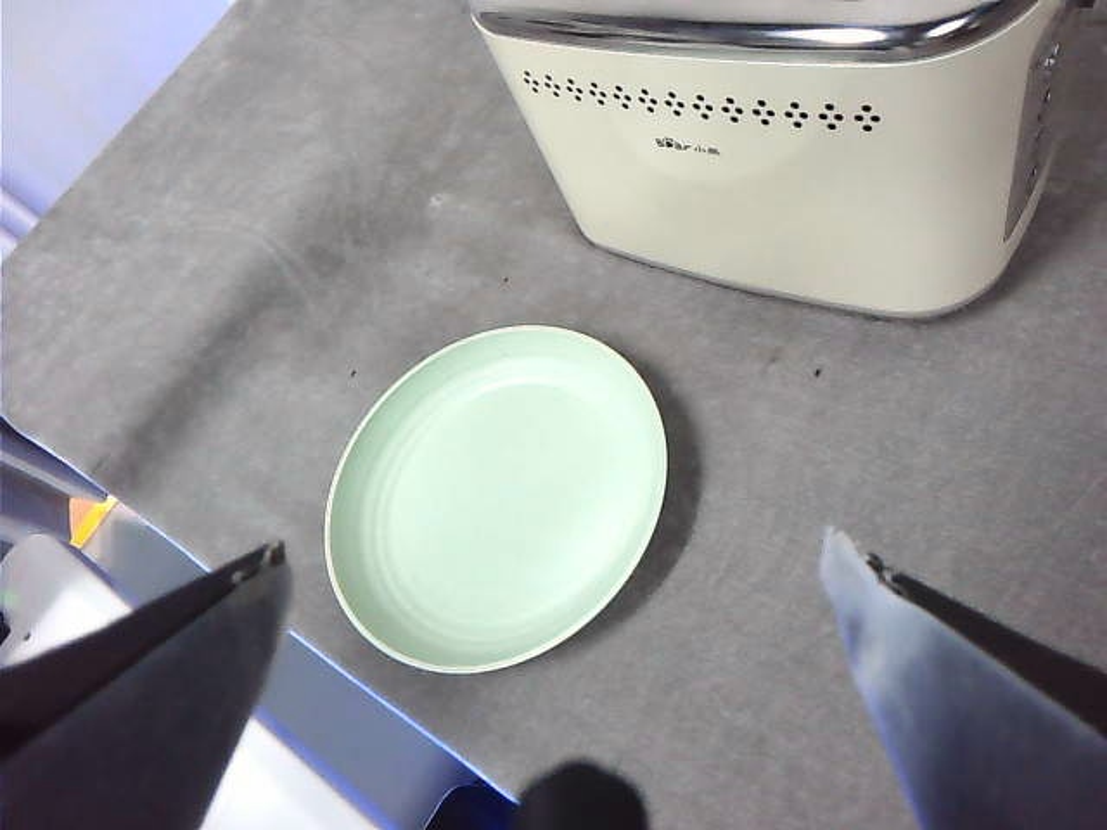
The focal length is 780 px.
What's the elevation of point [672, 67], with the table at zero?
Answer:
roughly 6 inches
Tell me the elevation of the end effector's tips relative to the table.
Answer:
roughly 10 inches
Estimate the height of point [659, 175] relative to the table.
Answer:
roughly 4 inches
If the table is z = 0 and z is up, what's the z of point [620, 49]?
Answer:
roughly 7 inches
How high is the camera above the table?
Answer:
roughly 14 inches
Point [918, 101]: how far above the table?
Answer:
roughly 6 inches
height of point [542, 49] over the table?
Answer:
roughly 7 inches
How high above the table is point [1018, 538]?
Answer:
roughly 0 inches
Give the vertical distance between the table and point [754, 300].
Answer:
roughly 0 inches
